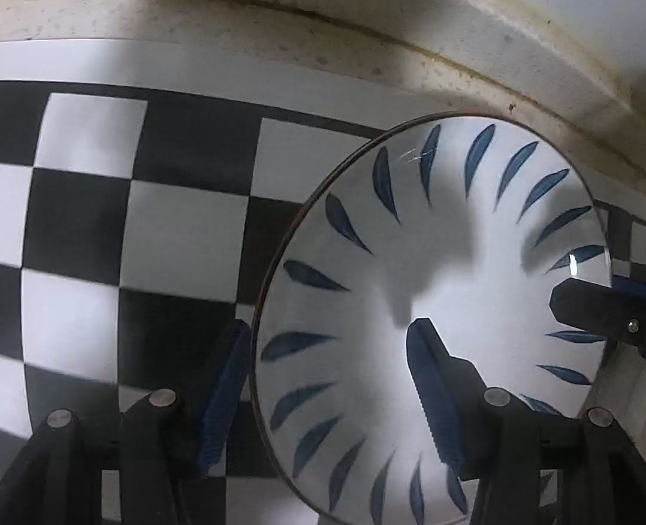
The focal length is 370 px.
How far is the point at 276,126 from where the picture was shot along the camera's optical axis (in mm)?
152

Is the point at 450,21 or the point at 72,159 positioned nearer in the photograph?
the point at 72,159

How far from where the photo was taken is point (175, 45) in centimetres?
13.7

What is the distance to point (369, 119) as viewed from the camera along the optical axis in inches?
6.41

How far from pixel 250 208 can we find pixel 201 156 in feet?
0.103

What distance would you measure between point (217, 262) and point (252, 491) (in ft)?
0.407

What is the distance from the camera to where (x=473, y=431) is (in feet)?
0.236

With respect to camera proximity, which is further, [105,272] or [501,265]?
[501,265]

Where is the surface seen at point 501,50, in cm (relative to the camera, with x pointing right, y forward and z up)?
(11.0, 17.8, 12.7)

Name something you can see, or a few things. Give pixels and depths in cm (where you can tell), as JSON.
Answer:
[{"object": "pale speckled counter", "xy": [205, 2]}, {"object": "black-and-white checkerboard sheet", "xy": [54, 213], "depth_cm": 13.0}]

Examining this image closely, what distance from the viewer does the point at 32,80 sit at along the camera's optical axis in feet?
0.388

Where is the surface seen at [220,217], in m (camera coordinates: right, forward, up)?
(-0.044, 0.153, 0.019)

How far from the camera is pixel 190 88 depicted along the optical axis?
0.142 metres

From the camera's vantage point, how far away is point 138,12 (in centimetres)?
13.0

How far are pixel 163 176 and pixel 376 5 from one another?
142mm

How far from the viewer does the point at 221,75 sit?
0.476 ft

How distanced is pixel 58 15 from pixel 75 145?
0.075m

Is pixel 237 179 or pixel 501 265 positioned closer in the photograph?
pixel 237 179
